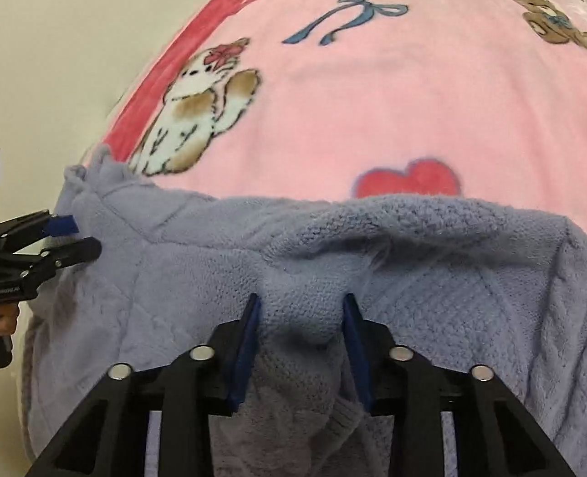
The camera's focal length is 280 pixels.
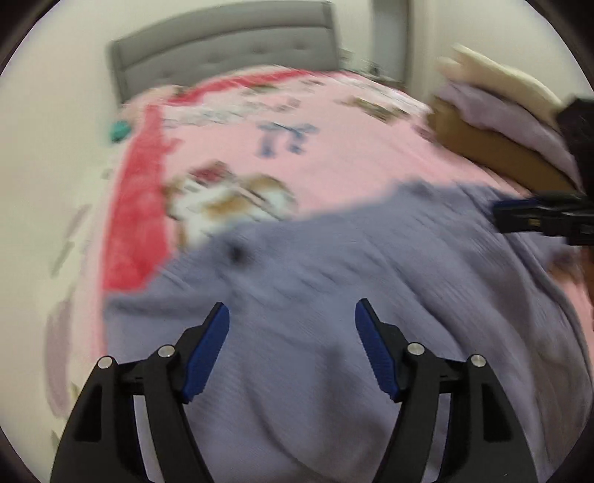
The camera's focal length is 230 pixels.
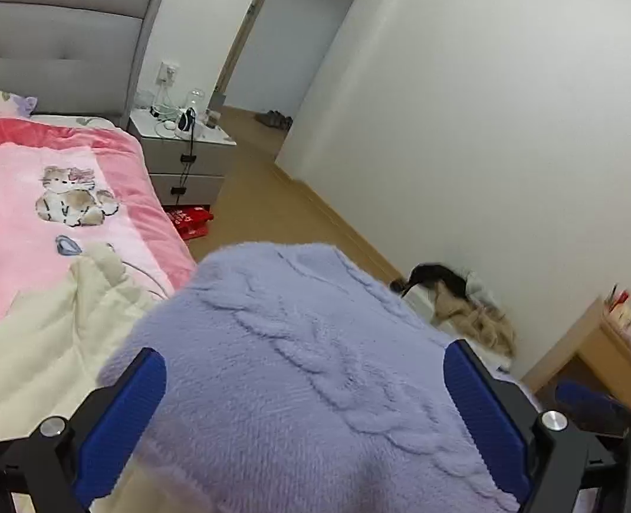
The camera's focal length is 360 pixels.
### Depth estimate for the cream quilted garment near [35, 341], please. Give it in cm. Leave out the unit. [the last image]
19.8

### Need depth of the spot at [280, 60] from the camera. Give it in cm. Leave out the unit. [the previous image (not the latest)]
110.5

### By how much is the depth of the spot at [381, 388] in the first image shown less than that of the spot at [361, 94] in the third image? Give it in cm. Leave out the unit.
215.9

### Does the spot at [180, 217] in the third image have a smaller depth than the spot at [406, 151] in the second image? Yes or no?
no

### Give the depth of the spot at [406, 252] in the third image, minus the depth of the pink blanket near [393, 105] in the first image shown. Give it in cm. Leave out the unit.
191.4

